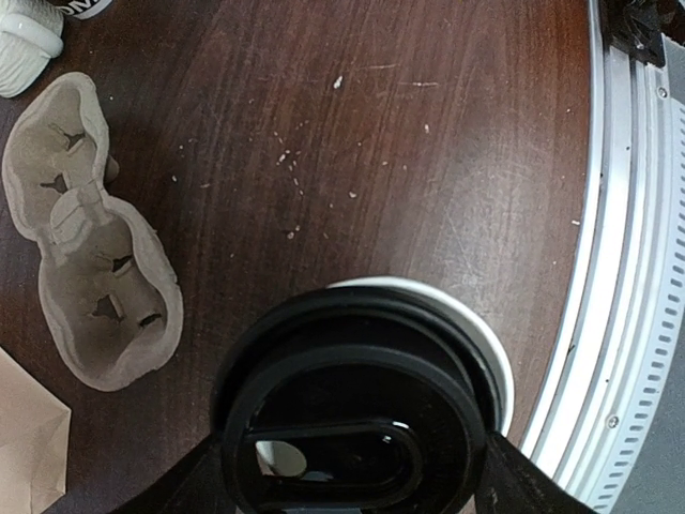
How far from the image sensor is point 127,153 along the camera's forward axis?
8.46 inches

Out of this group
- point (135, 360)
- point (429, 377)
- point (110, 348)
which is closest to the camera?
point (429, 377)

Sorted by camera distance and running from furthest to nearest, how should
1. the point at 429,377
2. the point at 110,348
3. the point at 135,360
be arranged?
the point at 110,348
the point at 135,360
the point at 429,377

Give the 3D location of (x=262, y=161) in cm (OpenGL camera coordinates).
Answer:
(-5.6, 6.7, -21.4)

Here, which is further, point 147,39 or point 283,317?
point 147,39

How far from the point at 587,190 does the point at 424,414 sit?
21.5cm

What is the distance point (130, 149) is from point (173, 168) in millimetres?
44

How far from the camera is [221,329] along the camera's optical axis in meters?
0.217

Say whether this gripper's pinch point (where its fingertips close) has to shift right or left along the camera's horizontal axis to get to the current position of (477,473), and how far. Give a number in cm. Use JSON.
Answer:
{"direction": "right", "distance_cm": 3.3}

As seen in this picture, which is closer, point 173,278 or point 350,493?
point 350,493

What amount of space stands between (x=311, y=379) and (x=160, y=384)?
0.192m

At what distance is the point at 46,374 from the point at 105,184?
0.557ft

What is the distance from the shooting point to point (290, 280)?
215 mm

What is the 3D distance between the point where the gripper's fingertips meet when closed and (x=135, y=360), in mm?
146

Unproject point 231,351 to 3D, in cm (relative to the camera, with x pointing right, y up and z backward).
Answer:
(-3.3, -2.3, -9.4)

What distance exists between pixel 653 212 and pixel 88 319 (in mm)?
414

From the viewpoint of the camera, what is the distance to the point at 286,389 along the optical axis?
0.272 ft

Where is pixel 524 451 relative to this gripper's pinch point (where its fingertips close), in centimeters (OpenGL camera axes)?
(12.3, -7.9, -12.3)

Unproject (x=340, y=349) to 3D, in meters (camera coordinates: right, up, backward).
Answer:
(-0.003, -0.018, -0.079)

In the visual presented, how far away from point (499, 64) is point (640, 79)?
141 millimetres

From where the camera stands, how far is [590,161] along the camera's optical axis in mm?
211

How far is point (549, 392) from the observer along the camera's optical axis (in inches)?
8.46

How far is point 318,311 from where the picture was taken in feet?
0.302

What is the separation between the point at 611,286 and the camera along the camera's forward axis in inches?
8.36

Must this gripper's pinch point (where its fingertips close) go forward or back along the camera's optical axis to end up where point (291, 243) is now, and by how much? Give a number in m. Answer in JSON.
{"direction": "forward", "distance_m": 0.122}

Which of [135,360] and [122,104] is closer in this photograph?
[135,360]

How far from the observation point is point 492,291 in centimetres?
21.4
